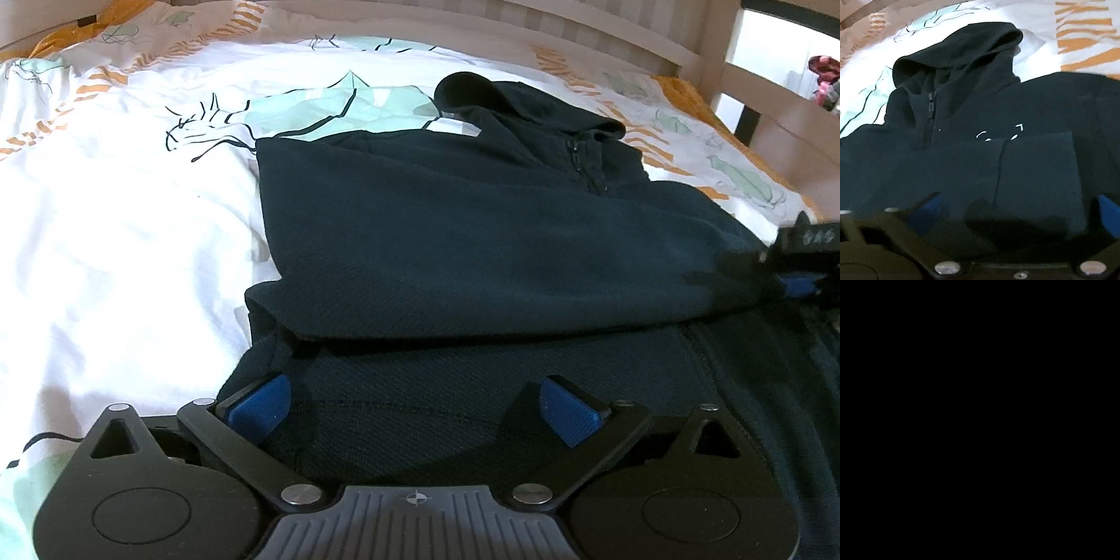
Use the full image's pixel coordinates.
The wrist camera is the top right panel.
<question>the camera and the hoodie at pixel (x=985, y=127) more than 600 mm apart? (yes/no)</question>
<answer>No</answer>
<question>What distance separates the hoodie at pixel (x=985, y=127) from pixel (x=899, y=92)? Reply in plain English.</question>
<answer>The actual distance between the hoodie at pixel (x=985, y=127) and pixel (x=899, y=92) is close to 18.6 cm.</answer>
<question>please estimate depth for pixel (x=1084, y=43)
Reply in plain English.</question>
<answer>Measured from the camera, pixel (x=1084, y=43) is 31.5 cm away.</answer>
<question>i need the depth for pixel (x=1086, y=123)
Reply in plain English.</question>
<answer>The camera sees pixel (x=1086, y=123) at a depth of 19.6 cm.</answer>
